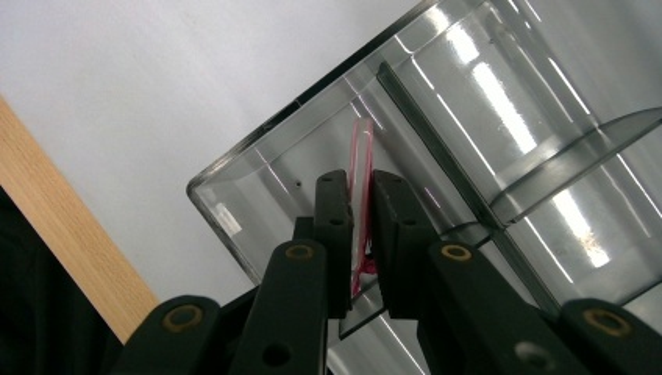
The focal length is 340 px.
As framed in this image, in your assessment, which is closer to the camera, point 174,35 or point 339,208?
point 339,208

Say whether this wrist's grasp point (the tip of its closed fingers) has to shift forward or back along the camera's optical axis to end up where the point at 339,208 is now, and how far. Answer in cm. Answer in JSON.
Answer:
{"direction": "back", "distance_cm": 2.8}

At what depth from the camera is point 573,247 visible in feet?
0.405

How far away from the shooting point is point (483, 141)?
4.73 inches

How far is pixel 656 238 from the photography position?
12.2 cm

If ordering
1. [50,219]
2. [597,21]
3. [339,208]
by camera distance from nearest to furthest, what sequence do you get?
[339,208]
[597,21]
[50,219]

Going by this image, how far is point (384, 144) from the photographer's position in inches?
4.81

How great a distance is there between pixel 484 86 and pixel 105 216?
0.150 m

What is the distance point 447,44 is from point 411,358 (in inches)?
4.62

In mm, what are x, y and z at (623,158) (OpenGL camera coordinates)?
(104, 10, -119)

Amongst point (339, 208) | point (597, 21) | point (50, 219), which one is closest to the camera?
point (339, 208)

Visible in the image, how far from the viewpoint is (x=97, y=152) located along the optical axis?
0.130 meters

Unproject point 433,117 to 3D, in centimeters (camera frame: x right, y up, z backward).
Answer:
(3.6, 2.4, -12.0)

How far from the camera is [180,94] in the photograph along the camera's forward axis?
0.412 feet

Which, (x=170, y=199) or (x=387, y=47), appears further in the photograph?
(x=170, y=199)

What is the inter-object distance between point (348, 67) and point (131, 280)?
0.142m

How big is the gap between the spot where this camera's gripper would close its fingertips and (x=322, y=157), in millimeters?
24

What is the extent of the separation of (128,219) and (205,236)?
0.102 feet

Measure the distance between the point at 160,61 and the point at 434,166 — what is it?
10.8cm

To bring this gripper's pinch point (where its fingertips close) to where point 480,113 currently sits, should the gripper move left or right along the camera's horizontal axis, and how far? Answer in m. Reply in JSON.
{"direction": "right", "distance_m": 0.044}

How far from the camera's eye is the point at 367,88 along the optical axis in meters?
0.120

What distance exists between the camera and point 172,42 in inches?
4.87

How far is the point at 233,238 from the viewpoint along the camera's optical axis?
5.13 inches

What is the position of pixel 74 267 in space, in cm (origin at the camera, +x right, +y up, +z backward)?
(-12.1, -3.8, -15.9)

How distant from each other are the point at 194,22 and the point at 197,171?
54 mm

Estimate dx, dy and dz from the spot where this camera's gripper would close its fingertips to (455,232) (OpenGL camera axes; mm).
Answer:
(35, -9, -8)
